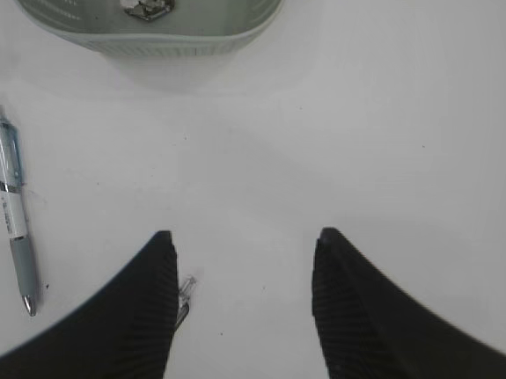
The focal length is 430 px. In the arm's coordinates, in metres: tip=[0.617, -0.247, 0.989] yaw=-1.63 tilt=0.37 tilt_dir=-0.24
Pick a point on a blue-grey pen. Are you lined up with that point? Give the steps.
Blue-grey pen: at (3, 132)
Going straight down, the gripper lands at: (220, 168)
Offset right in the image: about -0.151 m
Offset up in the image: about 0.028 m
Image right, in the arm's axes = (cos(yaw), sin(yaw)) = (cos(-1.63), sin(-1.63)) = (-0.059, -0.998)
Image up, in the arm's axes = (-sin(yaw), cos(yaw)) = (0.998, -0.059)
Move = offset right * image right + offset up * image up = -0.151 * (-0.059, -0.998) + 0.028 * (0.998, -0.059) = (0.037, 0.149) m
Goal = tip + move = (0.617, -0.247) + (0.037, 0.149) = (0.654, -0.098) m
Length of the move = sqrt(0.037^2 + 0.149^2) = 0.154 m
Lined up (within 0.02 m)? 0.154 >= 0.02, so no
